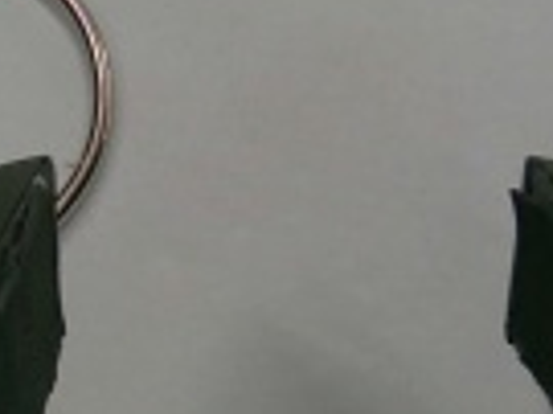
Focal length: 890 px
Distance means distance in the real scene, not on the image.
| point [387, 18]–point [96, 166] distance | 0.065m |
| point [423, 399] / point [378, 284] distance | 0.020m |
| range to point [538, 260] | 0.091m |
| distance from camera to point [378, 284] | 0.148m |
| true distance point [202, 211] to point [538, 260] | 0.072m |
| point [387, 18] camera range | 0.176m |
